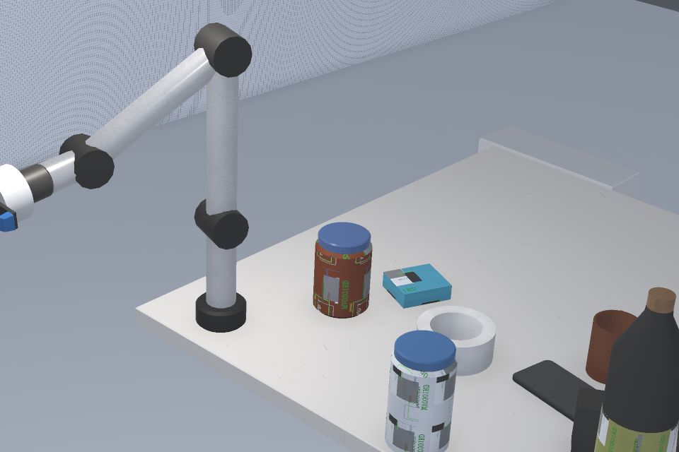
The box seen at x=416, y=285 and the jar seen at x=421, y=393 are 42 centimeters apart.
The point at x=124, y=266 and the point at x=399, y=443 are 232 centimeters apart.
The point at x=269, y=102 and the point at x=230, y=400 are 202 centimeters apart.
The point at x=400, y=356 and the point at x=547, y=397 are 29 centimeters apart.
The range from the camera to the point at x=547, y=397 is 176 centimeters.
The distance from the camera to the point at x=400, y=356 is 158 centimeters.
In this image, the depth of the box seen at x=416, y=285 is roughly 198 centimeters.
Of the point at x=230, y=400 and the jar seen at x=421, y=393, the one in front from the camera's view is the jar seen at x=421, y=393.
